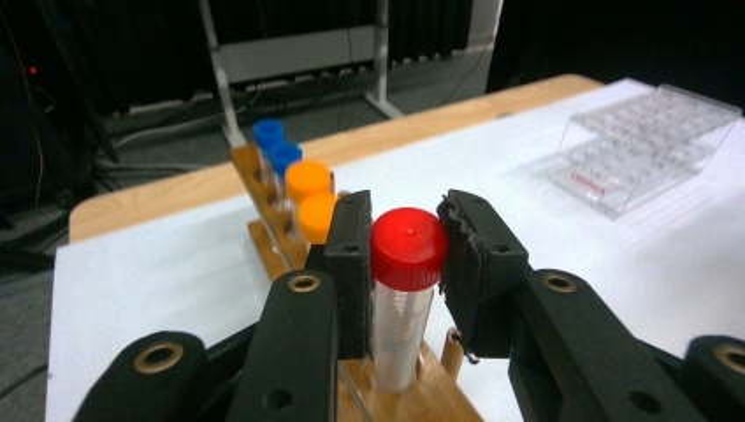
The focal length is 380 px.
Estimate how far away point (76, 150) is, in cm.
129.4
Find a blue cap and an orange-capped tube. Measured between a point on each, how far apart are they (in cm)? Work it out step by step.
Blue cap: pixel (285, 153), depth ~ 20.7 cm
Orange-capped tube: pixel (317, 206), depth ~ 16.2 cm
Gap across the image ~ 3.7 cm
Depth gap = 20.7 - 16.2 = 4.5 cm
Straight-line distance = sqrt(gap across the image**2 + depth gap**2) = sqrt(3.7**2 + 4.5**2) = 5.8 cm
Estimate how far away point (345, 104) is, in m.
2.01
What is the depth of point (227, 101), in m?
1.58
